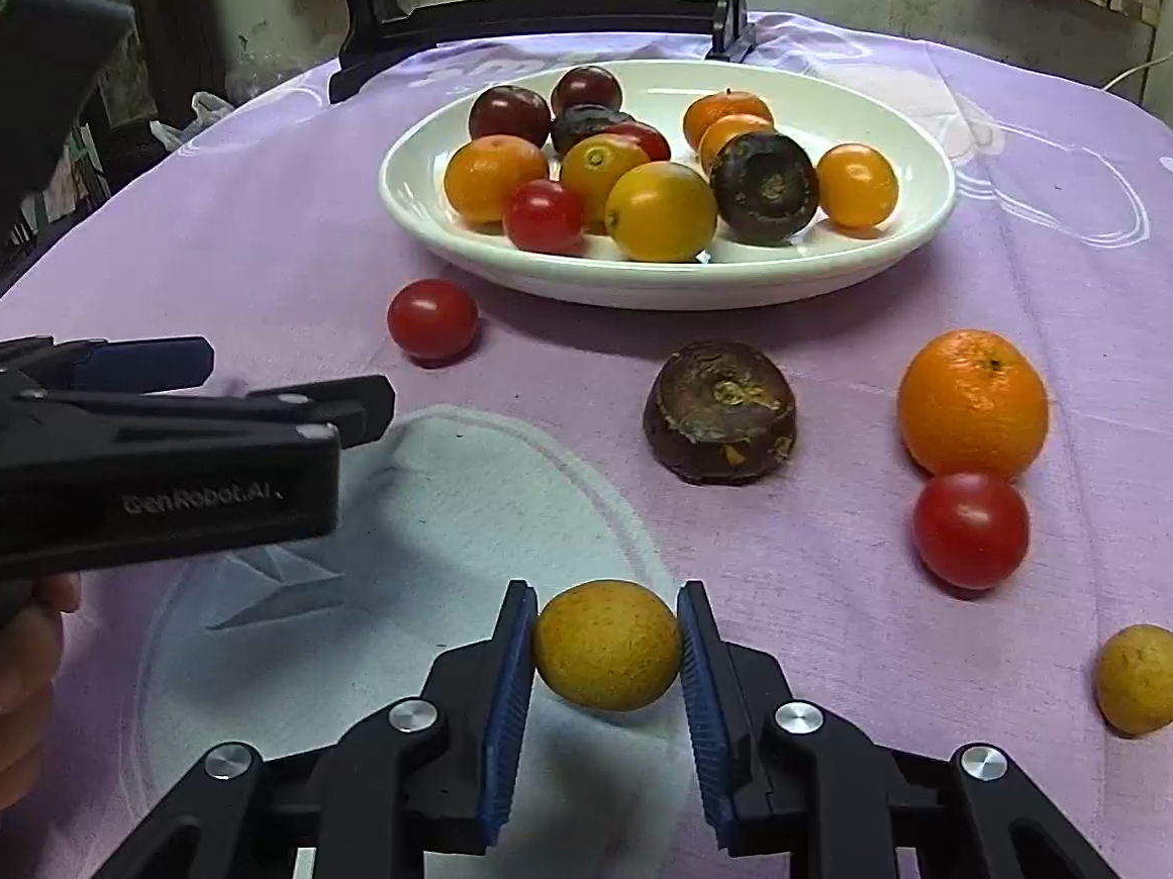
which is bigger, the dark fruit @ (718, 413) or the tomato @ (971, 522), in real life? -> the dark fruit
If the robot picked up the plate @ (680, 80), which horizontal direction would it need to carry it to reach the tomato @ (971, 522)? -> right
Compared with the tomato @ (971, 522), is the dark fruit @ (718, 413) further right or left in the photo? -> left
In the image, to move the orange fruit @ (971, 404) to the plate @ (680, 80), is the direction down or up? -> up
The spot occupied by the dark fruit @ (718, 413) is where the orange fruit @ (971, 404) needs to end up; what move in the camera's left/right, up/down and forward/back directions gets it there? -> left: 6.4 cm, down: 0.2 cm, forward: 2.1 cm
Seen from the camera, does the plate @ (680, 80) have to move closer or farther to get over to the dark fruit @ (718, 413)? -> closer
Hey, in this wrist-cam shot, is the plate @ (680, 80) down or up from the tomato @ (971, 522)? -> up
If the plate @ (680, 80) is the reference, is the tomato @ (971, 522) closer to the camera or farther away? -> closer
